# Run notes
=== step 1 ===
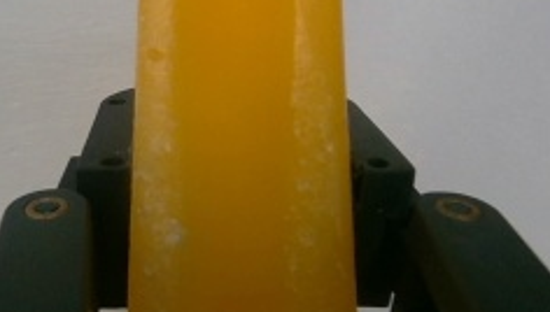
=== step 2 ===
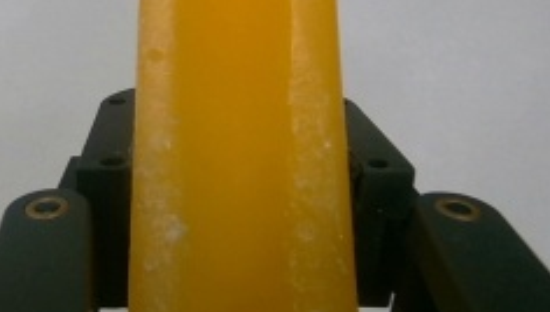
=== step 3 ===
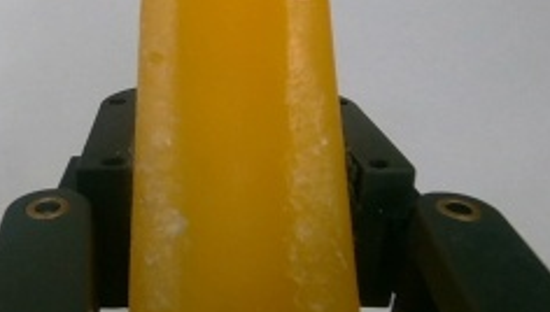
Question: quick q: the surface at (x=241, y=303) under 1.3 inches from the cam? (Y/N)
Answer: N

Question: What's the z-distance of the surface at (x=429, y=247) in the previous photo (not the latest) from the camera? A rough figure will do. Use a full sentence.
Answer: The z-distance from the camera to the surface at (x=429, y=247) in the previous photo (not the latest) is 3 inches.

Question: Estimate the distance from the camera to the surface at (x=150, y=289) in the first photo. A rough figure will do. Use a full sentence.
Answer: Relative to the camera, the surface at (x=150, y=289) in the first photo sits at a depth of 3 inches.

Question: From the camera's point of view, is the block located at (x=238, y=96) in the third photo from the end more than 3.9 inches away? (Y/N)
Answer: N

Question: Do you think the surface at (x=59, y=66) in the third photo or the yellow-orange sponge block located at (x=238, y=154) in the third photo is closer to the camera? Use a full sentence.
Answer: From the camera's viewpoint, the closer of the surface at (x=59, y=66) in the third photo and the yellow-orange sponge block located at (x=238, y=154) in the third photo is the yellow-orange sponge block located at (x=238, y=154) in the third photo.

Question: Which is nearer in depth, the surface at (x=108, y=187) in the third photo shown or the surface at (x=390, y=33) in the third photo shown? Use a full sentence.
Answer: Of the surface at (x=108, y=187) in the third photo shown and the surface at (x=390, y=33) in the third photo shown, the shallower in depth is the surface at (x=108, y=187) in the third photo shown.

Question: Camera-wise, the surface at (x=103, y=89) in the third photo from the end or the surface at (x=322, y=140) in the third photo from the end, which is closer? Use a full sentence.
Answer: The nearer to the camera, of the surface at (x=103, y=89) in the third photo from the end and the surface at (x=322, y=140) in the third photo from the end, is the surface at (x=322, y=140) in the third photo from the end.

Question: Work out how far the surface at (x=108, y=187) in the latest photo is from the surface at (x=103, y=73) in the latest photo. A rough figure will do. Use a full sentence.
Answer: The distance of the surface at (x=108, y=187) in the latest photo from the surface at (x=103, y=73) in the latest photo is about 7 inches.

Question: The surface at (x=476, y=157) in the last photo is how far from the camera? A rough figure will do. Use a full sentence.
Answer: From where the picture was taken, the surface at (x=476, y=157) in the last photo is about 11 inches away.

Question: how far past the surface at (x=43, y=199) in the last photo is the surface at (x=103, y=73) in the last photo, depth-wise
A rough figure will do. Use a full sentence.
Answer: The camera's distance to the surface at (x=103, y=73) in the last photo is greater than its distance to the surface at (x=43, y=199) in the last photo by 7 inches.

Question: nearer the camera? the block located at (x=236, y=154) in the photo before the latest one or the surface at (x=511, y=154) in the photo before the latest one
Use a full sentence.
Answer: Out of the block located at (x=236, y=154) in the photo before the latest one and the surface at (x=511, y=154) in the photo before the latest one, closest to the camera is the block located at (x=236, y=154) in the photo before the latest one.

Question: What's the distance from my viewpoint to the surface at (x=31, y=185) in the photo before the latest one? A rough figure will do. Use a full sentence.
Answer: Relative to the camera, the surface at (x=31, y=185) in the photo before the latest one sits at a depth of 8 inches.

